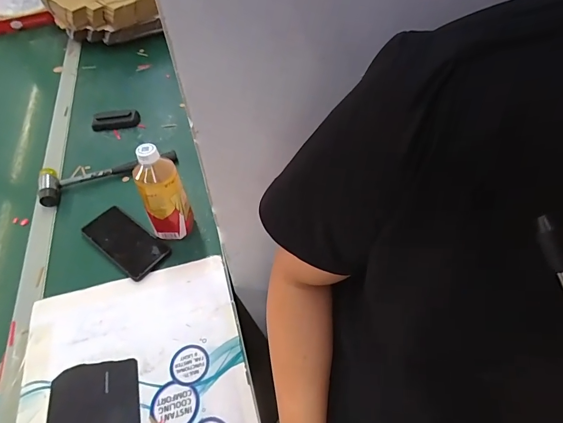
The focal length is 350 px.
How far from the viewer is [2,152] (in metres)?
1.136

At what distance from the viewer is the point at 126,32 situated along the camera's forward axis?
3.378 ft

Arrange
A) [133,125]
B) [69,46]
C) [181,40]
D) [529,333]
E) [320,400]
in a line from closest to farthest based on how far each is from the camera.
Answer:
[529,333] → [181,40] → [320,400] → [133,125] → [69,46]

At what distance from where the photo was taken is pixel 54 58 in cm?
127.4

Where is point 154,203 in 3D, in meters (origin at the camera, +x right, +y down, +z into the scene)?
(-0.203, -0.013, 0.563)

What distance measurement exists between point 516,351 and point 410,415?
11.4 centimetres

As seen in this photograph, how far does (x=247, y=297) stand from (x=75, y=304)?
278mm

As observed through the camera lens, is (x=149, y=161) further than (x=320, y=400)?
Yes

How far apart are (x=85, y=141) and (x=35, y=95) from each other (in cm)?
64.6

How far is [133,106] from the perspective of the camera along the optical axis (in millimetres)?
878

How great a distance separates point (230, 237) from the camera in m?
0.486

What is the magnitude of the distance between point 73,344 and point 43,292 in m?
0.119

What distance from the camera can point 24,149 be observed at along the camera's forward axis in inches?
47.36

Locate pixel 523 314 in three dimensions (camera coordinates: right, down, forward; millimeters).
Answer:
(168, 71, 243)

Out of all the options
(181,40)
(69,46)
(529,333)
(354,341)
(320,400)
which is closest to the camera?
(529,333)

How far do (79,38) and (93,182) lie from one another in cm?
63.7

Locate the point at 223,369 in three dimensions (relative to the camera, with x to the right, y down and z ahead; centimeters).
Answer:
(-8.4, 22.7, 50.6)

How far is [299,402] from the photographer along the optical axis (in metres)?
0.382

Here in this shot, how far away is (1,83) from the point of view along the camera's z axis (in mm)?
1167

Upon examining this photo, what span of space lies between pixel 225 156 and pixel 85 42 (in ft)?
3.298

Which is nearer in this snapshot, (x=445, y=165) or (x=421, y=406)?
(x=445, y=165)

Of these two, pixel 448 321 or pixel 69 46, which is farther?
pixel 69 46

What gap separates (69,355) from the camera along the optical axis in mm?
518
